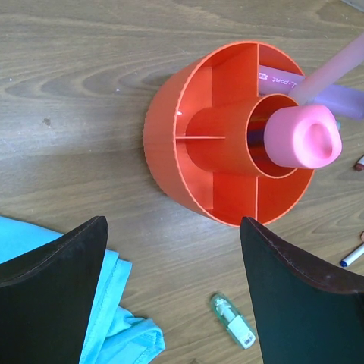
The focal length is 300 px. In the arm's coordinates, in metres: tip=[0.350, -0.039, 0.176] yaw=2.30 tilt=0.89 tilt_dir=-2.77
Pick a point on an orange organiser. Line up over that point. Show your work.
Orange organiser: pixel (168, 152)
Going straight down, the gripper lands at: (116, 195)
Error right in the image ~ 0.023 m
Error up in the image ~ 0.039 m
Image right, in the arm's axes = (cos(yaw), sin(yaw)) = (cos(2.30), sin(2.30)) = (-0.666, 0.746)
Image up, in the arm's axes = (-sin(yaw), cos(yaw)) = (-0.746, -0.666)
Move = error right * image right + error up * image up = 0.023 * (-0.666, 0.746) + 0.039 * (-0.746, -0.666) = (-0.044, -0.009) m
Goal = tip + move = (0.350, -0.039) + (-0.044, -0.009) = (0.306, -0.048) m
Length of the move = sqrt((-0.044)**2 + (-0.009)**2) = 0.045 m
Lined up to begin with (within 0.02 m)? 0.045 >= 0.02, so no
